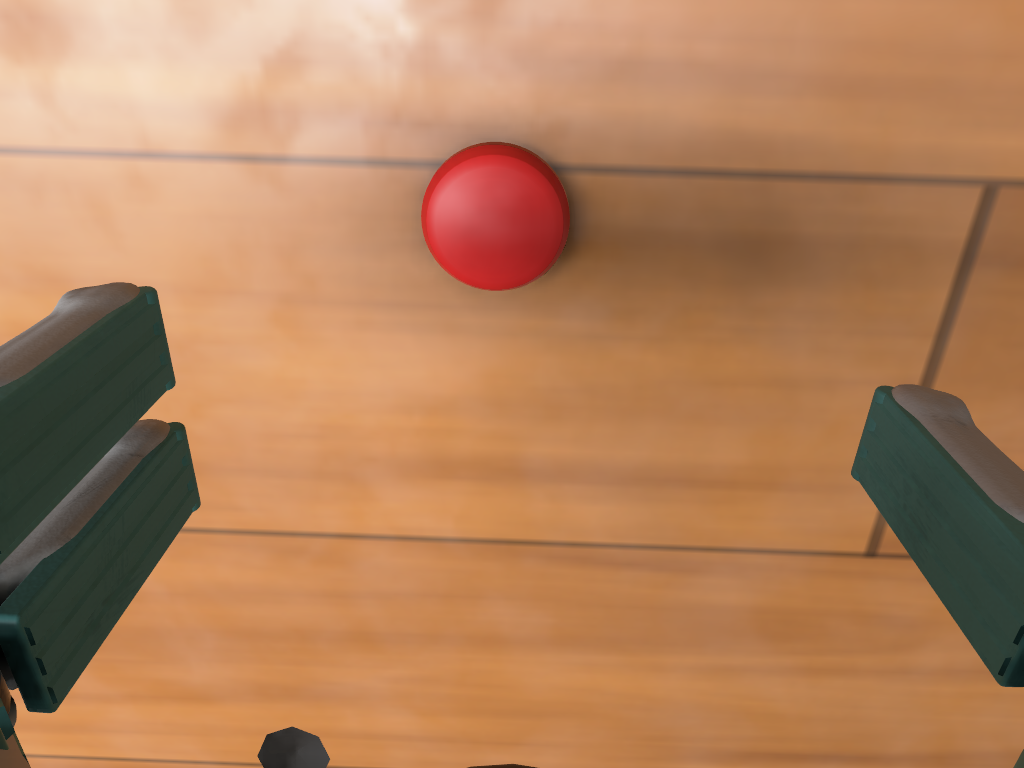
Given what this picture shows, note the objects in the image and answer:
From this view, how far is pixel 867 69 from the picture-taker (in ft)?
0.666

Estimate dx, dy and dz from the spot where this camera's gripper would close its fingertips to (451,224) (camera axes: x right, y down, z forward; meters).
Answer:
(-0.019, -0.052, 0.083)

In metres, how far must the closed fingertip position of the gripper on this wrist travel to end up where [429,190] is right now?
0.106

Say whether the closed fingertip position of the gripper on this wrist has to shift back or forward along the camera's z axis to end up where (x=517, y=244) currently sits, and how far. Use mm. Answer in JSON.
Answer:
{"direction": "forward", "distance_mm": 86}

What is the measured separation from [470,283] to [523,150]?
0.137ft

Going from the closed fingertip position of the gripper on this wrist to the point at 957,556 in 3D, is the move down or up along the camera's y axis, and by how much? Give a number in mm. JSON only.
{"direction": "down", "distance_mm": 18}

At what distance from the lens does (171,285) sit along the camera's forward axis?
238 millimetres

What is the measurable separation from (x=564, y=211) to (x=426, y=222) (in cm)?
4.0

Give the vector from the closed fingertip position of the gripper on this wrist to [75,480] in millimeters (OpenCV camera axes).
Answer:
(-62, 8, -29)

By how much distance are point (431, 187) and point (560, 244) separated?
0.041 meters

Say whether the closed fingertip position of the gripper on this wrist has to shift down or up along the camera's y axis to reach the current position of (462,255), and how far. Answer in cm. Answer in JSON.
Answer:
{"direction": "up", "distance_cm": 4.3}

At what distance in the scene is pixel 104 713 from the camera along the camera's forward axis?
0.337 meters

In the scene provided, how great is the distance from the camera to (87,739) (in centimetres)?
34.6

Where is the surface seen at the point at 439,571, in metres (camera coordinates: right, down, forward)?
(-0.028, 0.073, 0.292)

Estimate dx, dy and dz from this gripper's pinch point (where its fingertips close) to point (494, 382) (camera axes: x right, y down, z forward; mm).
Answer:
(-7, -6, 119)

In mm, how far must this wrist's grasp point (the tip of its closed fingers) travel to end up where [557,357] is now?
116

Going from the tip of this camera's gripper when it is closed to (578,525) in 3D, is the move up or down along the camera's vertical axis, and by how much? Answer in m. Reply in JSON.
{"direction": "down", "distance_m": 0.047}

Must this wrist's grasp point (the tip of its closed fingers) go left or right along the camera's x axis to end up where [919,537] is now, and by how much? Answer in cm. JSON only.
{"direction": "right", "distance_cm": 6.0}

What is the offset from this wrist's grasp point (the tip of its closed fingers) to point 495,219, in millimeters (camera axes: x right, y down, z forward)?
(-6, -53, 82)

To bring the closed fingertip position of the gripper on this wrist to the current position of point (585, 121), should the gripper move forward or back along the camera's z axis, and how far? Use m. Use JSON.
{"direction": "forward", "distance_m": 0.078}
